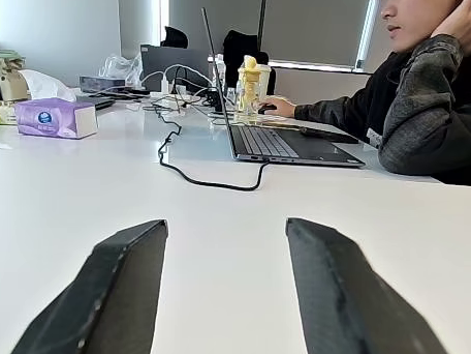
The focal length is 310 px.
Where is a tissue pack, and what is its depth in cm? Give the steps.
Position in the image: (54, 117)
Edges: (56, 98), (56, 137)
Size in pixels = 137 − 98 = 39 px
Physical size ≈ 7.7 cm
Distance = focal length × physical size ÷ size in pixels = 310 × 7.7 ÷ 39 = 61.2 cm
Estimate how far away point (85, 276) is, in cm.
6.5
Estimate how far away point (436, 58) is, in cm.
56.4
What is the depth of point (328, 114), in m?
1.20
